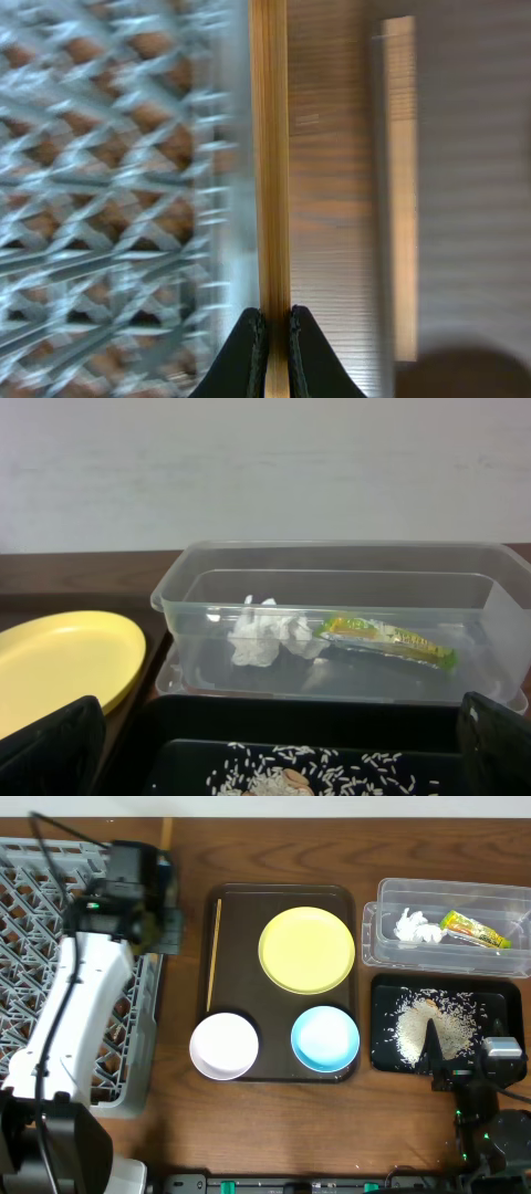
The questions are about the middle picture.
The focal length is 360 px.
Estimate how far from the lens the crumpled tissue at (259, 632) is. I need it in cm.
28.6 cm

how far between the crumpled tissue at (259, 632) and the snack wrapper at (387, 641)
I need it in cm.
10.1 cm

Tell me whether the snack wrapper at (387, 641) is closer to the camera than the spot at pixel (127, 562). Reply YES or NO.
YES

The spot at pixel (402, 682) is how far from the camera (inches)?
11.8 in

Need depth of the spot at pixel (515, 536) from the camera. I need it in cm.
58.4 cm

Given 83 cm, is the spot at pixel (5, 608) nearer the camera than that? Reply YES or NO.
YES

